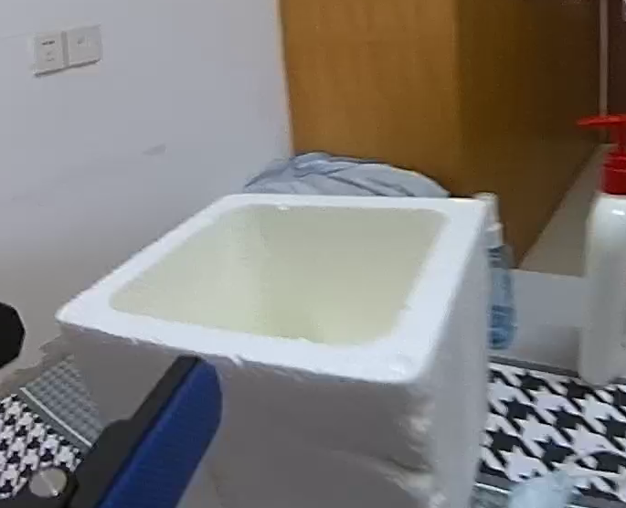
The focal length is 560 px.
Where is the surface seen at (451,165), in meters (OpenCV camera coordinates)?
(0.382, -0.244, 1.503)

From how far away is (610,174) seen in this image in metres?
0.328

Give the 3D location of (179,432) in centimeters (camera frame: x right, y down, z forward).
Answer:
(-2.7, 3.4, 10.1)

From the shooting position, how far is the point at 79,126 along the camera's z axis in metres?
1.192

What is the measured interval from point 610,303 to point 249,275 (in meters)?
0.245

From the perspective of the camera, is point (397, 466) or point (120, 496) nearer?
point (120, 496)

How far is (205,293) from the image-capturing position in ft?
1.099

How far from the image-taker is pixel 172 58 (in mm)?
1356

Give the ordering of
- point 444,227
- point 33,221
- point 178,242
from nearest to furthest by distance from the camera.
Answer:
point 444,227 → point 178,242 → point 33,221

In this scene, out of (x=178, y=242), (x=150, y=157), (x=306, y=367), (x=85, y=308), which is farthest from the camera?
(x=150, y=157)

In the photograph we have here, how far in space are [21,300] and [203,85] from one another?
73.8cm

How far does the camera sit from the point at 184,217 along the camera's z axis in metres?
1.494

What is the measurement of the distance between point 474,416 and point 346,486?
0.102 metres

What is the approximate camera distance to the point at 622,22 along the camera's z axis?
303.4 centimetres

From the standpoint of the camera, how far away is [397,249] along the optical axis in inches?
13.07

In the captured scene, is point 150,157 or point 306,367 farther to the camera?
point 150,157

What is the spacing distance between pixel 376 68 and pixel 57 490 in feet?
5.114

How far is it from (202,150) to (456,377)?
1373 mm

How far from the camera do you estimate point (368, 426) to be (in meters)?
0.194

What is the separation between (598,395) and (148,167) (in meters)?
1.228

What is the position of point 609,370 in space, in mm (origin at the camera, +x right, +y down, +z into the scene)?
(212, 91, 364)

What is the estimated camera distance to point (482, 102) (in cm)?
154.8

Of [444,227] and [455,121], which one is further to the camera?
[455,121]
